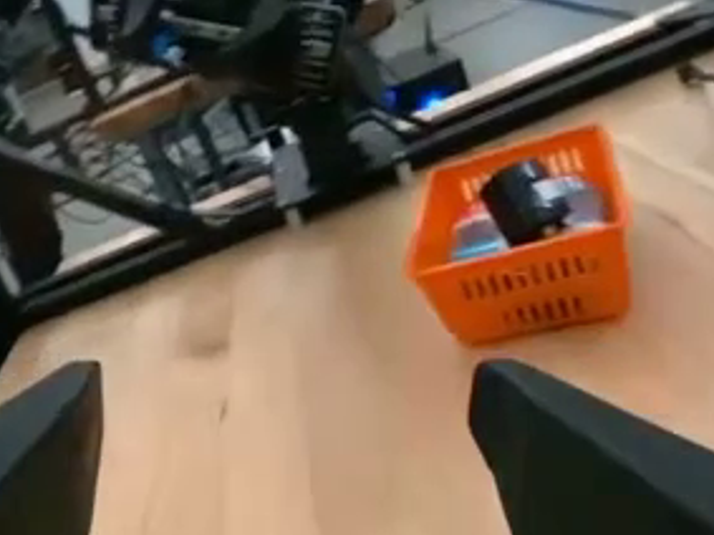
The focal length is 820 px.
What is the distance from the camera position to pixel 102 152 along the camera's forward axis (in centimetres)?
200.6

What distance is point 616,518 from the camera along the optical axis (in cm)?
8.1

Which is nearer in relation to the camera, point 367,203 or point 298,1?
point 298,1

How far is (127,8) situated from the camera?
563mm

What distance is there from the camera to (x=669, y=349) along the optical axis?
40.7 centimetres

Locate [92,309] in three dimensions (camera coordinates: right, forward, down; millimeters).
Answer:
(-251, 745, 39)

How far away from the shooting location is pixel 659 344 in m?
0.41

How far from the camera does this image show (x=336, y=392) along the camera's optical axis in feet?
1.55

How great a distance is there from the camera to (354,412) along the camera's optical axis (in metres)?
0.45

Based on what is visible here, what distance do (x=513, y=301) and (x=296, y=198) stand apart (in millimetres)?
338

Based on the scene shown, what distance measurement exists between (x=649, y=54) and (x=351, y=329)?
40.1 centimetres

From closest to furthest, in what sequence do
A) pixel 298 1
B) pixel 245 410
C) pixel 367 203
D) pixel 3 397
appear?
pixel 245 410 → pixel 298 1 → pixel 3 397 → pixel 367 203

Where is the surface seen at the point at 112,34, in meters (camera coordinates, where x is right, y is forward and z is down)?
(-0.179, 0.574, -0.170)

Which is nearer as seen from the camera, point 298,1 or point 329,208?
point 298,1

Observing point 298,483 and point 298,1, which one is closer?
point 298,483

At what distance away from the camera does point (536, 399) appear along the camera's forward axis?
0.10 metres

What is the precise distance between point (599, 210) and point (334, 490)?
21.3 cm

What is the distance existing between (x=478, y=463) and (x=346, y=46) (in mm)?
332

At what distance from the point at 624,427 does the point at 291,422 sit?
0.38 metres

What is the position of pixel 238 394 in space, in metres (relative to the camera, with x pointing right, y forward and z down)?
(-0.076, 0.508, 0.079)

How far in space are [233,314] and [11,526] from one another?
558 mm

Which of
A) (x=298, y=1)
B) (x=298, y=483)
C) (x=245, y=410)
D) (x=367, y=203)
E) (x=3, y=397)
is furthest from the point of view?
(x=367, y=203)

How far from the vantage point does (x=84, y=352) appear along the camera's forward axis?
65.8 centimetres
